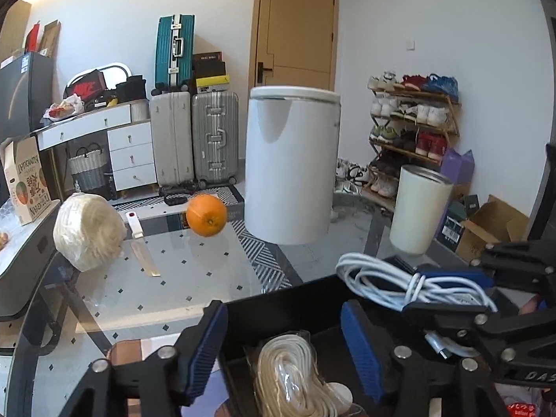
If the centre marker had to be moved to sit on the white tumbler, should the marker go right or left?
right

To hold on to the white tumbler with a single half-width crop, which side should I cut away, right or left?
left

